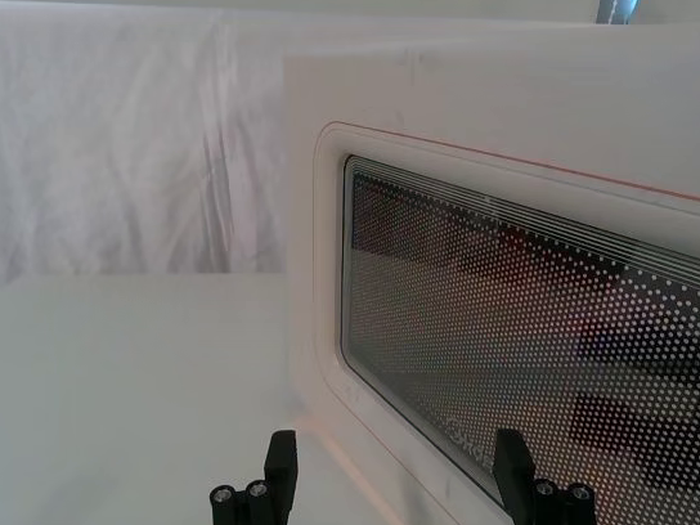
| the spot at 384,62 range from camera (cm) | 21.7 |
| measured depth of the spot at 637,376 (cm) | 15.4 |
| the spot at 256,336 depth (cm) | 48.1 |
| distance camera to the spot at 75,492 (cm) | 30.4 |
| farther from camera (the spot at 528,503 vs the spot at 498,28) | spot at 498,28 |
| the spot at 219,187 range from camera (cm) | 65.6 |
